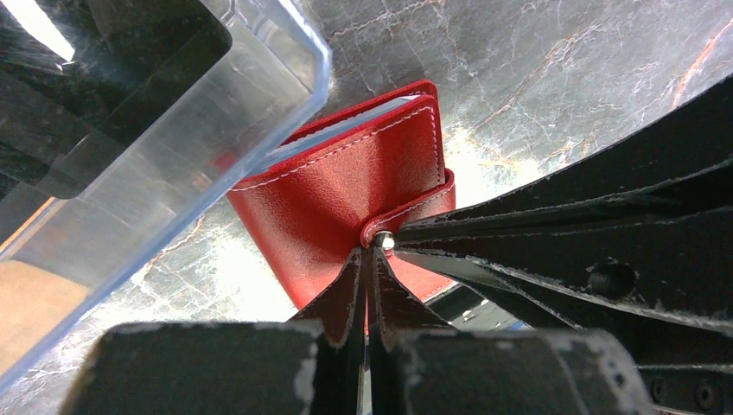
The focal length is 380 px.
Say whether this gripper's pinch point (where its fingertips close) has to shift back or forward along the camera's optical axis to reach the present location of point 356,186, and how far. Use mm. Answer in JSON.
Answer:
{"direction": "back", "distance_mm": 20}

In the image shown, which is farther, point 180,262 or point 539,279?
point 180,262

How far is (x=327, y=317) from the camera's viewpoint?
81 millimetres

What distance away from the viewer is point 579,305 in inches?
4.25

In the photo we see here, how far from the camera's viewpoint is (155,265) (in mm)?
129

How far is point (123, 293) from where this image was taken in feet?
0.42

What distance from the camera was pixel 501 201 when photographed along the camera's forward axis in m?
0.11

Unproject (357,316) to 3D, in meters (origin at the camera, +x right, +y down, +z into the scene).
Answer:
(-0.003, 0.024, 0.084)

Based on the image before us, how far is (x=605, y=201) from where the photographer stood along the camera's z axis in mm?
84

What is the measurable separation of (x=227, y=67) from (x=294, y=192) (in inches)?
1.61

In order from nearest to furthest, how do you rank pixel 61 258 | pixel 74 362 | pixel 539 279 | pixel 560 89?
pixel 539 279 < pixel 61 258 < pixel 74 362 < pixel 560 89

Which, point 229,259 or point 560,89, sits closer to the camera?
point 229,259

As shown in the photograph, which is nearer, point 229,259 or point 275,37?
point 275,37

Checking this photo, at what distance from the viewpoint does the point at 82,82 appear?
7.6 cm

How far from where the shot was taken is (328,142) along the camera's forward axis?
0.12 meters

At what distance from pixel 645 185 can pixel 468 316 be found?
0.624 feet

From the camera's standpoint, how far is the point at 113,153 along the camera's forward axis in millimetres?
83

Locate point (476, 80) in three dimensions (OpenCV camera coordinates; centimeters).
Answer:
(4.0, -4.9, 14.3)

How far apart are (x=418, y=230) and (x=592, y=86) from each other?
0.382 ft

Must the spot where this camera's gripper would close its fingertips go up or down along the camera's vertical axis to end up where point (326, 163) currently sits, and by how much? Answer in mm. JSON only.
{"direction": "up", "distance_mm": 33}

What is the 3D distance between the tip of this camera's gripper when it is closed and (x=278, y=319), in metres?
0.06

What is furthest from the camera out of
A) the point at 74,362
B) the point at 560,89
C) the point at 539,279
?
the point at 560,89

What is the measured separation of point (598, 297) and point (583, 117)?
0.14m

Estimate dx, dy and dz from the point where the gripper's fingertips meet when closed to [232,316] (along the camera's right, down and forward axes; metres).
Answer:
(-0.057, 0.027, 0.009)

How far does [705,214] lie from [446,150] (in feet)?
0.33

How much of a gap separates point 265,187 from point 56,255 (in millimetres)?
65

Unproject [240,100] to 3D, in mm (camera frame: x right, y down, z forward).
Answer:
(-39, -32, 109)
